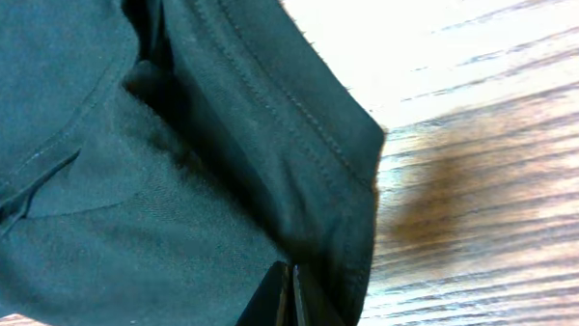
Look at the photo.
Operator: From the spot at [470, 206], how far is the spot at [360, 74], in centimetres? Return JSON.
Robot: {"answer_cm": 5.8}
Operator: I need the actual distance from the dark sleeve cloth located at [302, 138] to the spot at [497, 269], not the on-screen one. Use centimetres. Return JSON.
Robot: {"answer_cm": 7.9}
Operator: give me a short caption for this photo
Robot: a gripper close to a rumpled dark cloth on a wooden-looking tabletop.
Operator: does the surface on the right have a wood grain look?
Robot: yes, it has a clear wood grain pattern.
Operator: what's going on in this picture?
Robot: a crumpled dark blue-green piece of fabric with stitched seams lies on a wood-grain surface, with the dark tips of a gripper showing at the bottom edge.
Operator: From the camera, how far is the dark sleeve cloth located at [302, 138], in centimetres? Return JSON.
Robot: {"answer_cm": 11.4}
